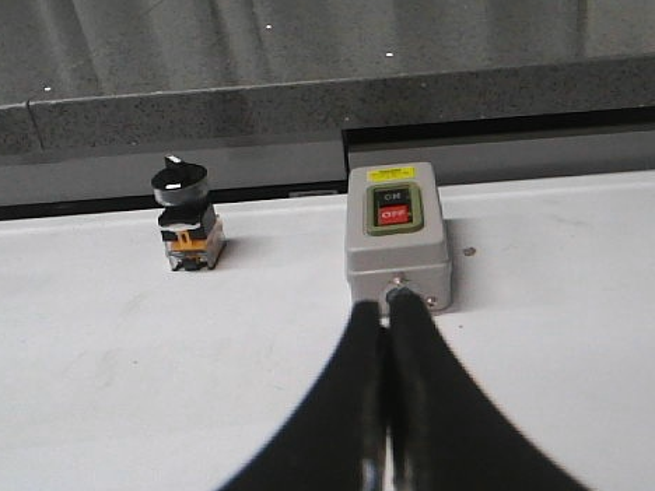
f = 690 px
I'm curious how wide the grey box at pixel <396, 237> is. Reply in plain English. 5.8 cm, roughly.
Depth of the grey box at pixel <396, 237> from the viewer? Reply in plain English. The grey box at pixel <396, 237> sits about 38.6 cm away.
